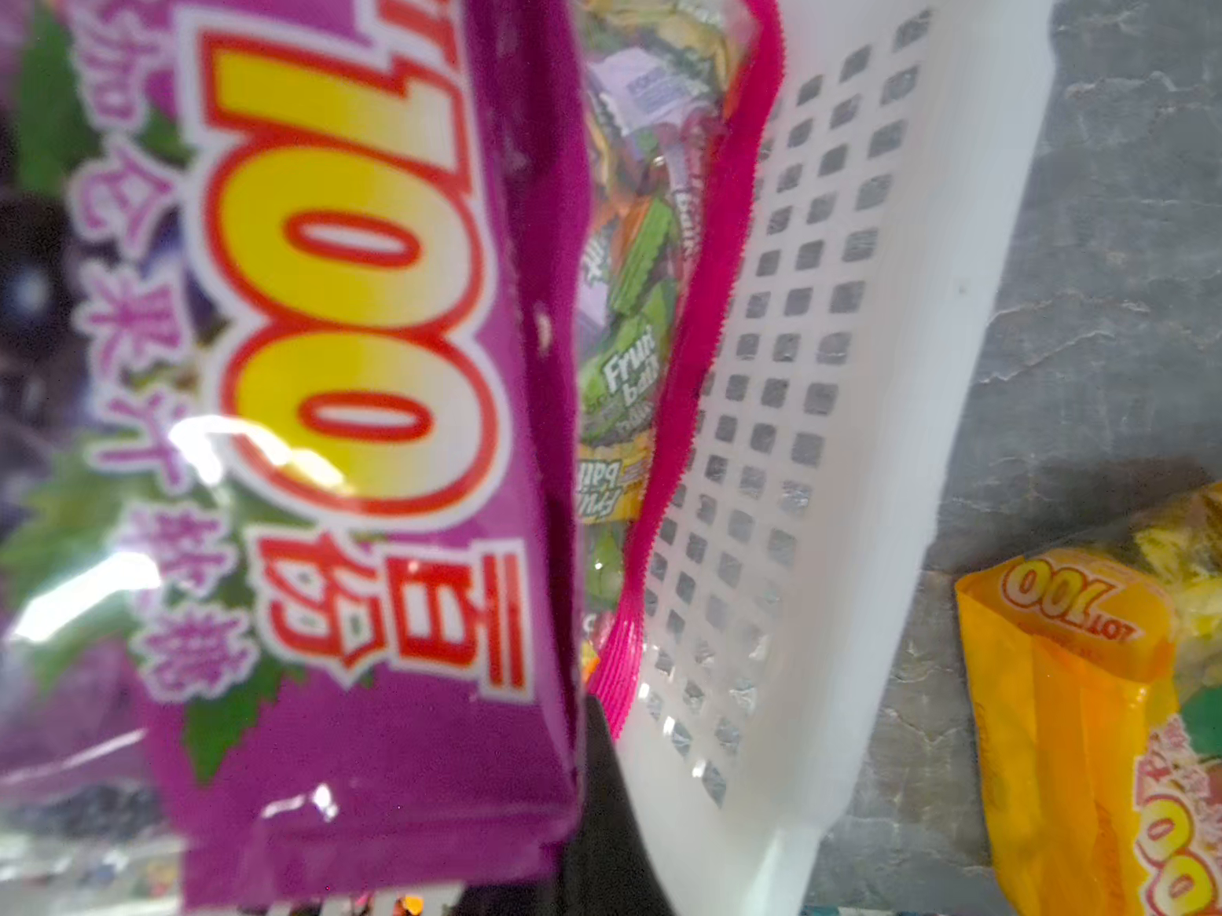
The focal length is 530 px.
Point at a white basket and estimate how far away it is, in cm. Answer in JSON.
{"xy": [919, 60], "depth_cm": 10.4}
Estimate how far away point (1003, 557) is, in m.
0.22
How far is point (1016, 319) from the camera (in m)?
0.21
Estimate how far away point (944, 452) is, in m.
0.10
